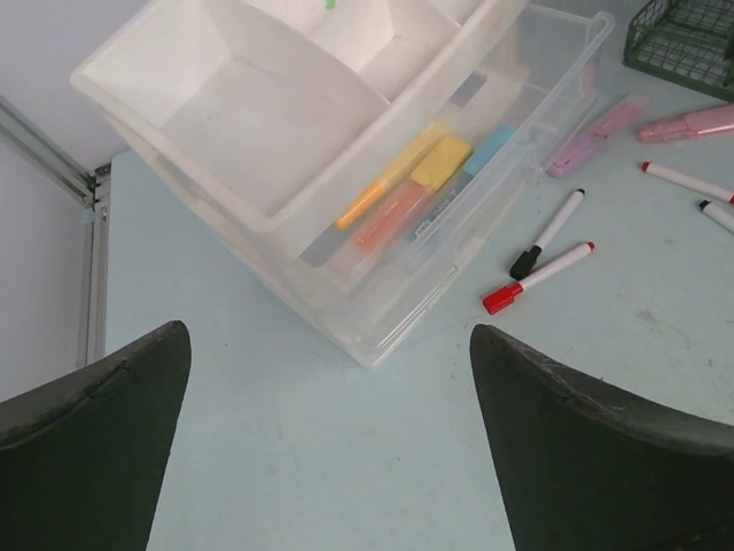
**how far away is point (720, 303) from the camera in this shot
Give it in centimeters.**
39.2 centimeters

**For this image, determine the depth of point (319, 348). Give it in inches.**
17.8 inches

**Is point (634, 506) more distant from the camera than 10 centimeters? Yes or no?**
No

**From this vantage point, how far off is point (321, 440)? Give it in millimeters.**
414 millimeters

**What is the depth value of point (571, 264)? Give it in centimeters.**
43.3 centimeters

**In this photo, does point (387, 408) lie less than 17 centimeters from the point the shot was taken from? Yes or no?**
No

